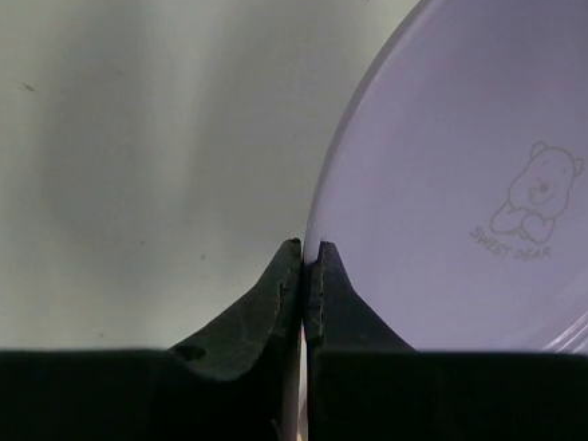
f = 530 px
what is distance of the spot at [107, 184] to the camera
25.2 centimetres.

Taking the spot at [434, 134] as the closer one, how much farther is the spot at [264, 172]?
15.6 centimetres.

How far from the spot at [433, 174] is the spot at [107, 184]?
16.1 centimetres.

Range to the spot at [374, 134]?
13.7 centimetres.

